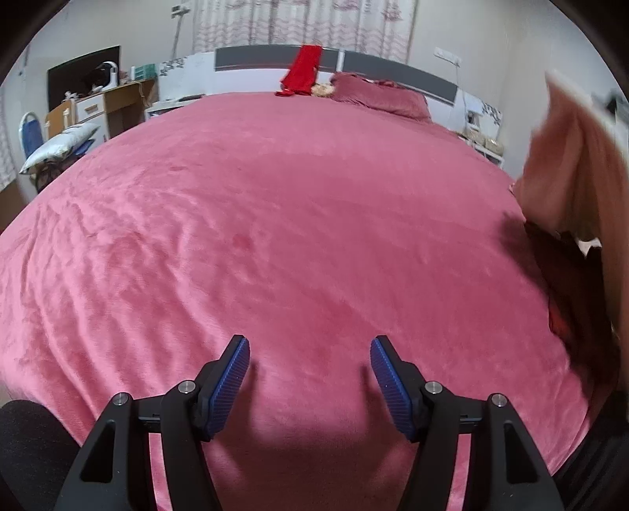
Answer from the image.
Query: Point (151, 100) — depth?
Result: 55.3in
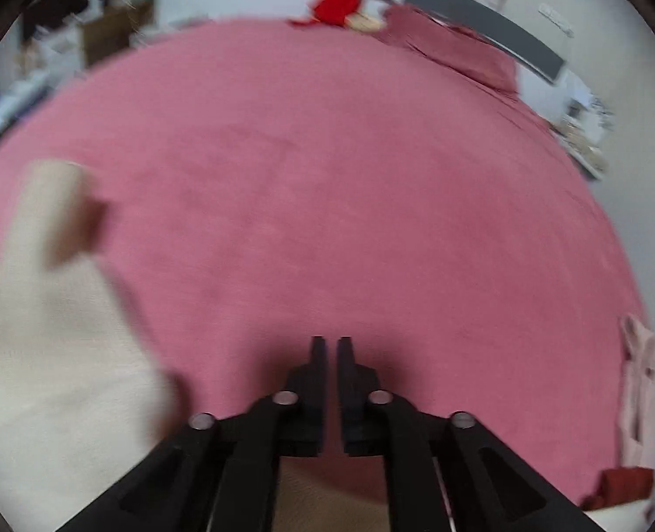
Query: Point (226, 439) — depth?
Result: 2.4in
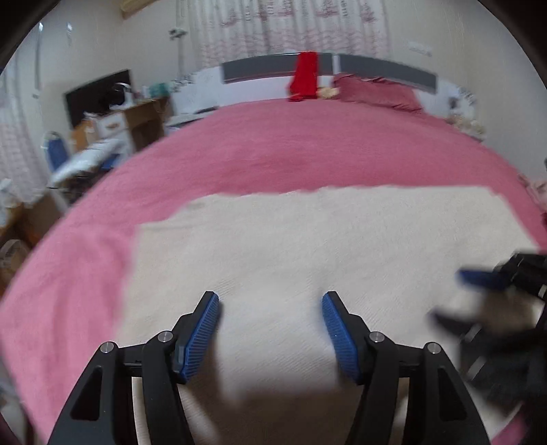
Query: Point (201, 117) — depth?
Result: 60.3in
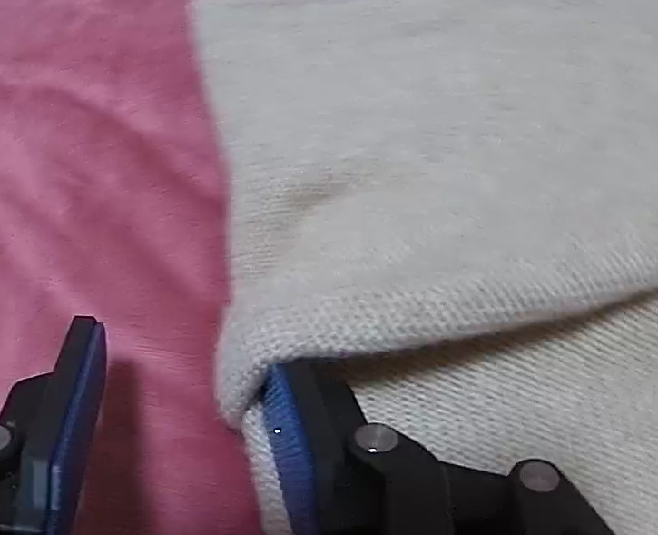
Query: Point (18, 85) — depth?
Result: 7.9in
